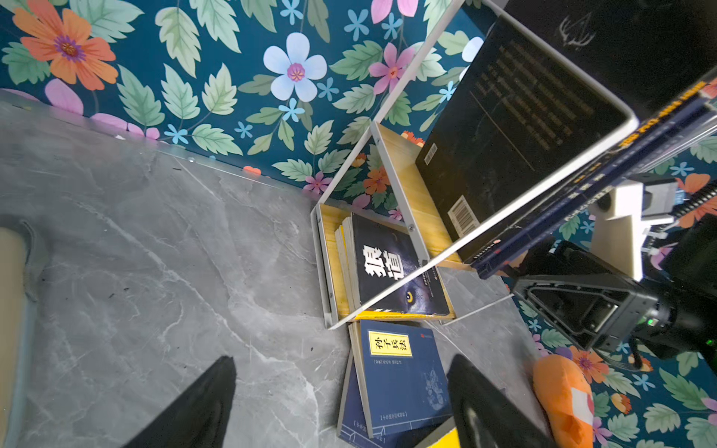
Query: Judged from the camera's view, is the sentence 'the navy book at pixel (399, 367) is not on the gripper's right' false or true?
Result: False.
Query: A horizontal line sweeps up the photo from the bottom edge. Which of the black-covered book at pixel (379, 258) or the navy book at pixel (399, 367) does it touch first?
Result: The navy book.
